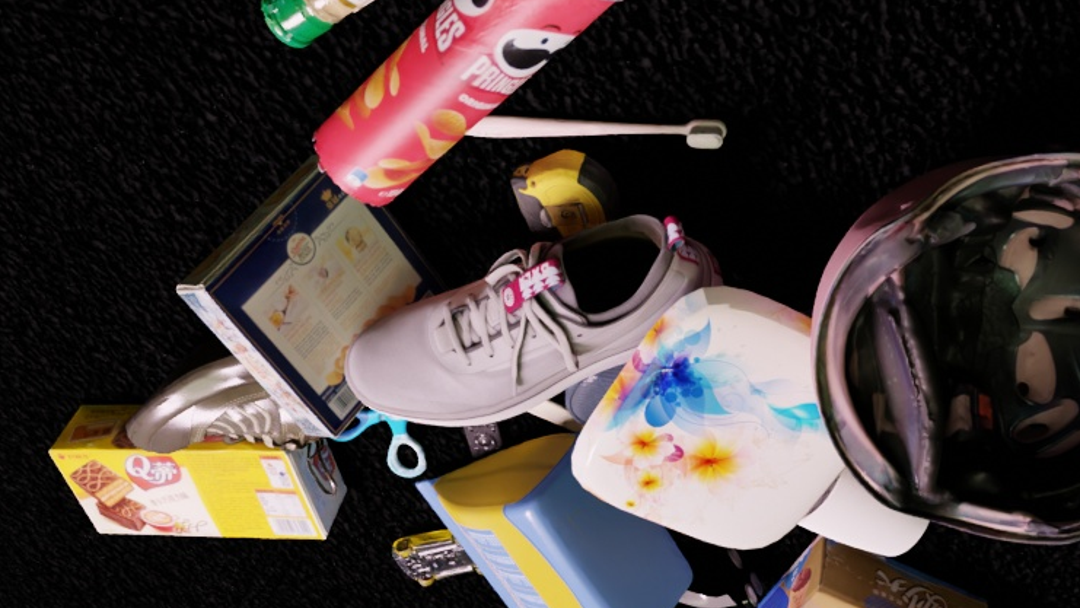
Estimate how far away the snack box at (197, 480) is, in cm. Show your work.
Edge pixels: (56, 467), (341, 476)
Real span across the view ≈ 24.8 cm
Span in pixels = sqrt((341 - 56)^2 + (476 - 467)^2) = 285 px
Focal length ≈ 1340 px
Depth = focal length * real span / span in pixels = 1340 * 24.8 / 285 = 116.6 cm
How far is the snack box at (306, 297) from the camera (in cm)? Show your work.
Edge pixels: (204, 259), (355, 417)
Real span across the view ≈ 15.2 cm
Span in pixels = sqrt((355 - 204)^2 + (417 - 259)^2) = 219 px
Depth = focal length * real span / span in pixels = 1340 * 15.2 / 219 = 93.0 cm
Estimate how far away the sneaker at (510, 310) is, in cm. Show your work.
Edge pixels: (369, 408), (693, 239)
Real span across the view ≈ 23.9 cm
Span in pixels = sqrt((693 - 369)^2 + (408 - 239)^2) = 365 px
Depth = focal length * real span / span in pixels = 1340 * 23.9 / 365 = 87.7 cm
